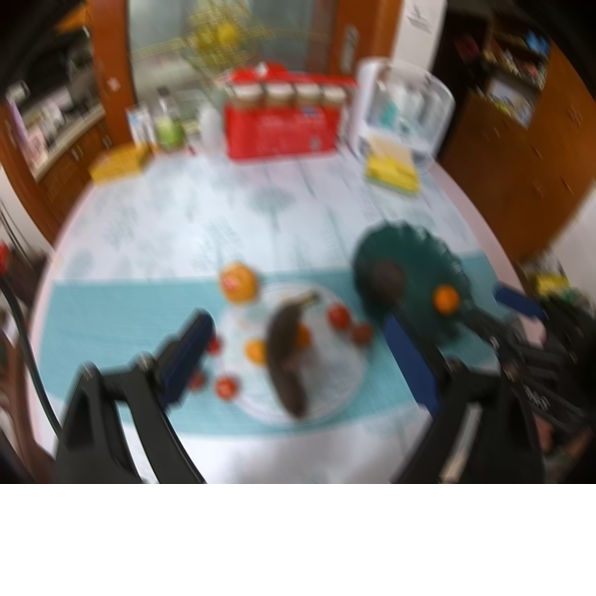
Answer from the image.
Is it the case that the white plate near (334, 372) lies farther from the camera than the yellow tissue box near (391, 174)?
No.
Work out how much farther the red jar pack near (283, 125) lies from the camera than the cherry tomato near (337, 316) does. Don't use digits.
Seventeen centimetres.
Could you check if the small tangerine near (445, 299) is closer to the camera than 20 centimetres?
No.
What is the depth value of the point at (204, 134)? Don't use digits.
Fifty-two centimetres.
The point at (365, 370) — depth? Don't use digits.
Twenty-seven centimetres.
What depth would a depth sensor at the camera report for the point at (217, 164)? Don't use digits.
Fifty-two centimetres.
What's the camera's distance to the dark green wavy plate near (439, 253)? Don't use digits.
Thirty-eight centimetres.
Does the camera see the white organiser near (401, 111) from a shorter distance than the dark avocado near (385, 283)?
No.
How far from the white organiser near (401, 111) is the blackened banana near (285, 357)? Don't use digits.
Sixty-five centimetres.
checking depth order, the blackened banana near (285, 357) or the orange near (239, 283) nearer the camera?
The blackened banana.
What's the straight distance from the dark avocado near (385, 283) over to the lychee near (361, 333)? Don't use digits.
Eight centimetres.
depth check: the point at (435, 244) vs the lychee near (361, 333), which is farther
The point at (435, 244).
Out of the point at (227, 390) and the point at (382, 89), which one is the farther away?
The point at (382, 89).
